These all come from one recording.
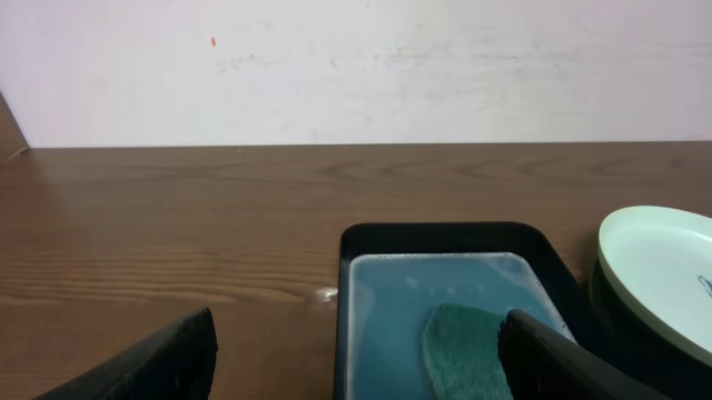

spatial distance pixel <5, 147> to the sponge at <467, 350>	0.75 m
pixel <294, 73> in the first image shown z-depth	0.58 m
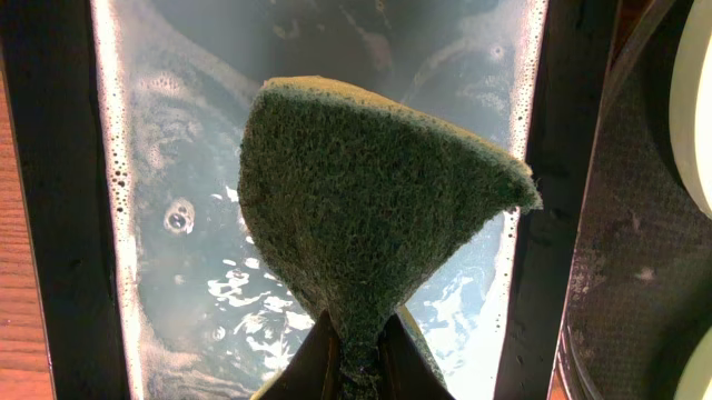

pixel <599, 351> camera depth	0.18 m
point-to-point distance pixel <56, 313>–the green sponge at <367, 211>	0.12 m
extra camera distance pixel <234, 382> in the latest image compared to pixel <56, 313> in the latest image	0.05 m
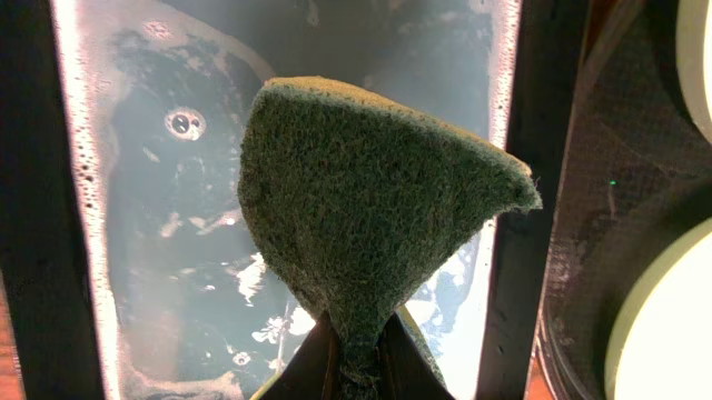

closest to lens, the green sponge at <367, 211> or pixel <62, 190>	The green sponge at <367, 211>
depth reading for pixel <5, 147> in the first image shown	0.58 m
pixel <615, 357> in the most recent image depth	0.18 m
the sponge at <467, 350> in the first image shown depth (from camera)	0.24 m
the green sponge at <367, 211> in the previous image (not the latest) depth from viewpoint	0.08 m
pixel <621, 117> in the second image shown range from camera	0.16 m
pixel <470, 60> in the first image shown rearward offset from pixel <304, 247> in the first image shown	0.20 m
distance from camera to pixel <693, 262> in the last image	0.17 m
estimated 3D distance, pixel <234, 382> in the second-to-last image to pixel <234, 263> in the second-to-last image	0.06 m
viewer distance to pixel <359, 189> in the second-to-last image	0.08 m
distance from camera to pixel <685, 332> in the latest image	0.19 m
